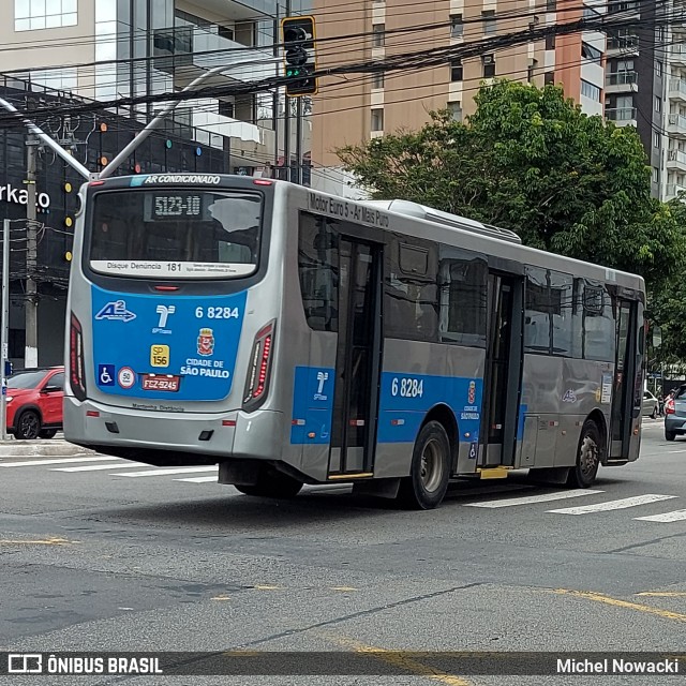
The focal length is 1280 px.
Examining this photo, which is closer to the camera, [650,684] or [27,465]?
[650,684]

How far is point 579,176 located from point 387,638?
2911cm

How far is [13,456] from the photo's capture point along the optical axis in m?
22.4

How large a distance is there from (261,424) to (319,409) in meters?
0.91

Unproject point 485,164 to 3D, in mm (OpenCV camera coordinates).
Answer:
(4053, -5093, 36406)

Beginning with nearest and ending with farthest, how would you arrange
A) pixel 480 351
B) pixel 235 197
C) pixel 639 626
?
1. pixel 639 626
2. pixel 235 197
3. pixel 480 351

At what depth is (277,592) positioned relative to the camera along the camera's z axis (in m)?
8.81

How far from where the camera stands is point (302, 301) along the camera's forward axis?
12.3 meters

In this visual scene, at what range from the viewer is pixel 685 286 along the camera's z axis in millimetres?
52781

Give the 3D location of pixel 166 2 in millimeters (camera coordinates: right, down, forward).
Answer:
(-7231, -13956, 52312)

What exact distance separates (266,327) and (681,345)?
44876mm

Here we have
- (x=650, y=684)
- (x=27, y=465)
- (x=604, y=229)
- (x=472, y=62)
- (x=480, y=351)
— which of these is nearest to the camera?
(x=650, y=684)

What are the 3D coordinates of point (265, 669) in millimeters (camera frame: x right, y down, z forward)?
(-400, 1680, 6566)

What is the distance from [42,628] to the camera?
7379 millimetres

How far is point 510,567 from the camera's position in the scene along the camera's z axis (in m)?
10.3

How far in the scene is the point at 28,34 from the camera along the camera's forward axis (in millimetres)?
52062

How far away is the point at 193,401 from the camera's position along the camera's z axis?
12.1 metres

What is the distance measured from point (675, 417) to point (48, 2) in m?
31.5

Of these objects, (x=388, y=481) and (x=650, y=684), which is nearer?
(x=650, y=684)

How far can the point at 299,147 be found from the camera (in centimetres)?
5650

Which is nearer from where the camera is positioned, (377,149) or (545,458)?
(545,458)

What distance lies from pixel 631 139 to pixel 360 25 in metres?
41.0

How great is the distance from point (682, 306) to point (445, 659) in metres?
47.5
